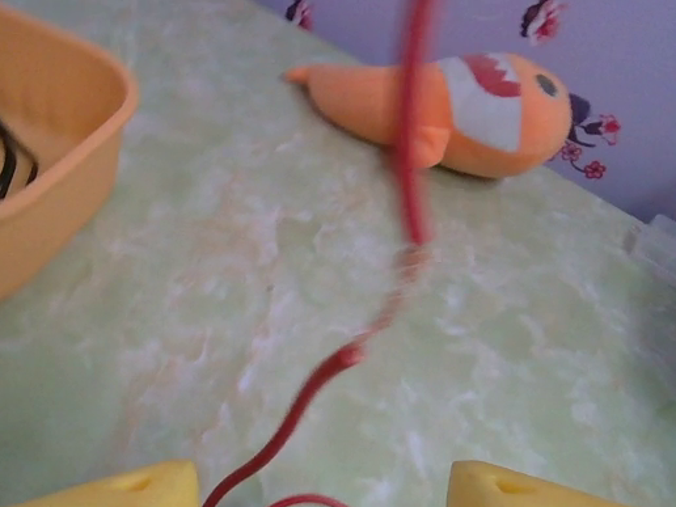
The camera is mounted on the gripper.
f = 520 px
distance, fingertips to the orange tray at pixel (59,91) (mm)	282
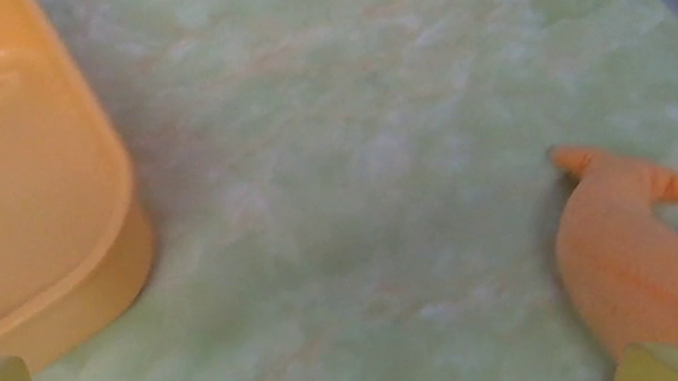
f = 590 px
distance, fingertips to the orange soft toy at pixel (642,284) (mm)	165
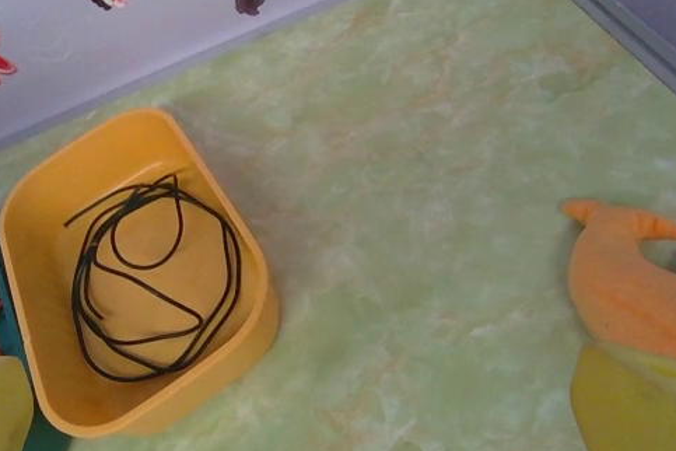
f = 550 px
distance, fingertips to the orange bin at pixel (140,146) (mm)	416
